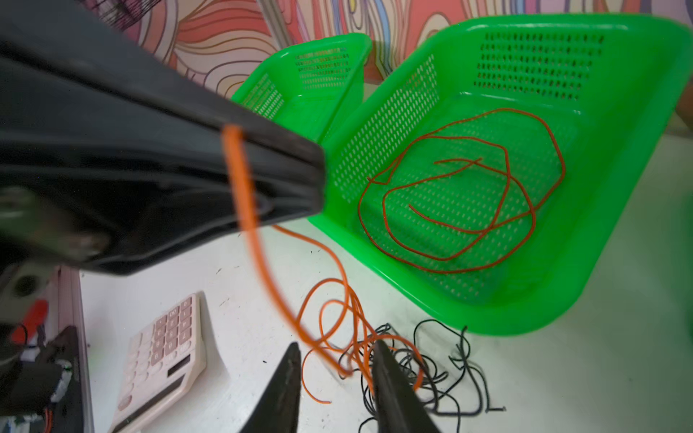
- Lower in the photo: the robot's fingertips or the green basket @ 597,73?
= the robot's fingertips
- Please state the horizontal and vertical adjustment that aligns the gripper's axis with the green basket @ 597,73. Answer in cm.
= 31.7 to the right, then 10.1 up
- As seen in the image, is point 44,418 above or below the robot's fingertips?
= below
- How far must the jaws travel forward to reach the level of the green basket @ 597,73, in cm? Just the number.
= 27.5
